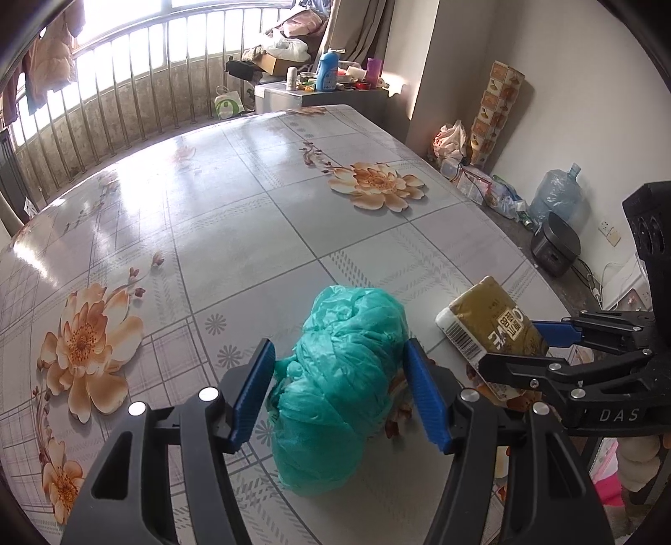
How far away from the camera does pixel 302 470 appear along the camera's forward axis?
0.260 feet

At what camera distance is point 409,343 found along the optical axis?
0.110 metres

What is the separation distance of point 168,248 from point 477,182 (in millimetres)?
1402

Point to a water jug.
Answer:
[558,191]

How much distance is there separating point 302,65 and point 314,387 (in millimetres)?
1641

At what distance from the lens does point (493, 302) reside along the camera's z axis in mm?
149

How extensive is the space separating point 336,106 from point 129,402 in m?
0.531

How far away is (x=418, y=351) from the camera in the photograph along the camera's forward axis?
0.339 ft

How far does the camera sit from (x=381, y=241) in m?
0.210

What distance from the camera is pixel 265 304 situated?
163 mm

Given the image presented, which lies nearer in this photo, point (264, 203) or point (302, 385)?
point (302, 385)

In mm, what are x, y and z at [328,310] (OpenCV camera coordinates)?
(-4, 13, 125)

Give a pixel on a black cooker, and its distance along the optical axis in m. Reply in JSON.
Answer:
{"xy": [556, 250], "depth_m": 0.842}

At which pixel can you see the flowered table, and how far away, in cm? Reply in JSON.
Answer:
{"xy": [252, 210], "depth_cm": 21.6}

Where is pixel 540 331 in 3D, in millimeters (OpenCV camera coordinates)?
(147, 35, 141)

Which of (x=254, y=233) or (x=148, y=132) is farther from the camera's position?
(x=148, y=132)

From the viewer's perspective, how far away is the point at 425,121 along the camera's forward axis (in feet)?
3.825

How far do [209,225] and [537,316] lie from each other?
1.000ft

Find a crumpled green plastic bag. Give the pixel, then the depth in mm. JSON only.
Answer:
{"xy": [348, 377], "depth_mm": 89}

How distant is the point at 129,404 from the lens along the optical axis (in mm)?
107
